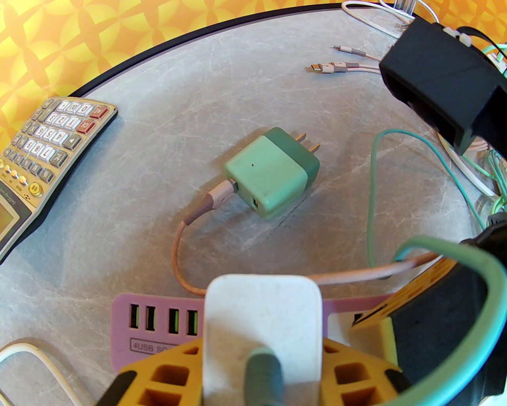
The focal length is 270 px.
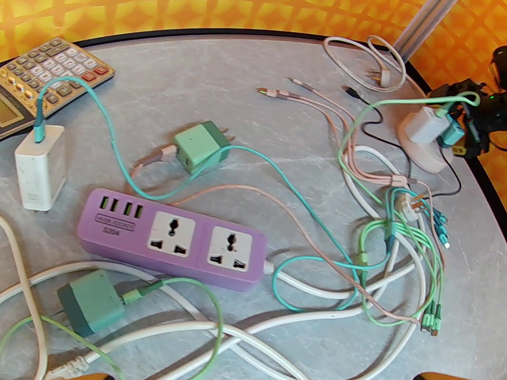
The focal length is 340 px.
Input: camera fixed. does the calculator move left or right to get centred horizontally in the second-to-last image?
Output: right
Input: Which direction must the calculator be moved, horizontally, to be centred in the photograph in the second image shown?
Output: right
